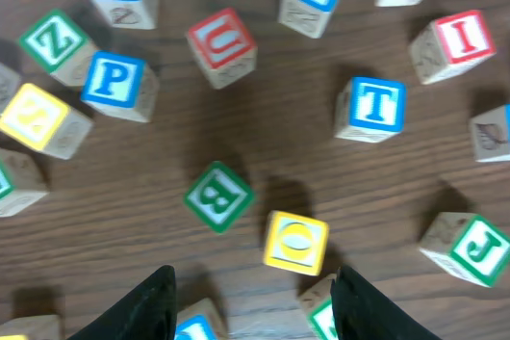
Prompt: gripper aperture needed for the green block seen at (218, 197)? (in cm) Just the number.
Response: 3.0

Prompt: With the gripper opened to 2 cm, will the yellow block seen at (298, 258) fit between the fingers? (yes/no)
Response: no

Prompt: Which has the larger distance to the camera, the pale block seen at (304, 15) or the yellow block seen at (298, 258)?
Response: pale block

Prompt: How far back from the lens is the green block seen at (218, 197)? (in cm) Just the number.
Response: 17.0

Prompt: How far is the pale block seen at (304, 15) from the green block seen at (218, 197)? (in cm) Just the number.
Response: 12.5

